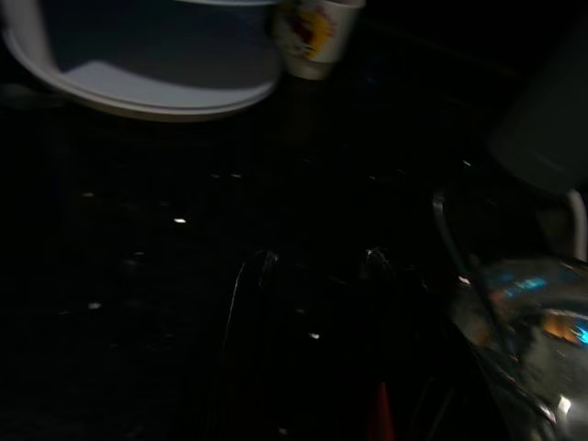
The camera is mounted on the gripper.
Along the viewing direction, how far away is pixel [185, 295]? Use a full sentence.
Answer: The distance between the camera and pixel [185, 295] comes out to 0.207 m.
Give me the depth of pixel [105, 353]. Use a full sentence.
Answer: Pixel [105, 353] sits 0.181 m from the camera.
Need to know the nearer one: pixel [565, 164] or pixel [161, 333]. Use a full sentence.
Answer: Looking at pixel [565, 164] and pixel [161, 333], what sits nearer the lens is pixel [161, 333].
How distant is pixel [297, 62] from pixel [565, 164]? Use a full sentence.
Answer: The direct distance between pixel [565, 164] and pixel [297, 62] works out to 0.289 m.
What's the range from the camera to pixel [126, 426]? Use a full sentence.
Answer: From the lens, pixel [126, 426] is about 0.162 m away.
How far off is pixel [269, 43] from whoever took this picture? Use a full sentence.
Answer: Pixel [269, 43] has a depth from the camera of 0.399 m.
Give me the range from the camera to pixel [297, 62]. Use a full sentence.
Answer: Looking through the camera, pixel [297, 62] is about 0.386 m away.
